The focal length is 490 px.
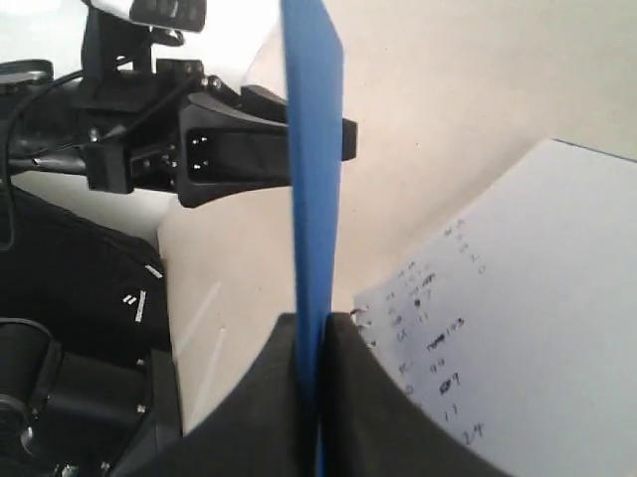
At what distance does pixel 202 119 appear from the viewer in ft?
0.880

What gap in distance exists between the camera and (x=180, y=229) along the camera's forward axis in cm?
78.3

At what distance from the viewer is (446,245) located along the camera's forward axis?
293 millimetres

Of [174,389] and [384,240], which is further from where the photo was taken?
[174,389]

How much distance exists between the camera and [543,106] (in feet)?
0.922

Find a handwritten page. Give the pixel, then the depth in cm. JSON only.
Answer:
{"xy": [518, 299], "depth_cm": 23.8}

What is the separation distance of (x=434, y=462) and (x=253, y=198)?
0.538 meters

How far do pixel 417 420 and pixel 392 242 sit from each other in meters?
0.266

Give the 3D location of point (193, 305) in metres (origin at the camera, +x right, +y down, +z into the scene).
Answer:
(-0.148, 0.107, 0.589)

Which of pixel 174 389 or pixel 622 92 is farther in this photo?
pixel 174 389

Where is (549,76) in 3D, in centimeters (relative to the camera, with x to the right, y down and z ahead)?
(13.5, -8.2, 28.8)

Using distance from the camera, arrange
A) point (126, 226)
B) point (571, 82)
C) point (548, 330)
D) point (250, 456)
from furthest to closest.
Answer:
point (126, 226), point (571, 82), point (548, 330), point (250, 456)

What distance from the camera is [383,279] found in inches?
12.88

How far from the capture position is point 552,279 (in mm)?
228

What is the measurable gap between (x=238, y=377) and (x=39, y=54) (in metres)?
0.585

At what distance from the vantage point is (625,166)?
225mm

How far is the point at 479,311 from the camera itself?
9.94 inches

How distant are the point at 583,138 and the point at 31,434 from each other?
488 mm
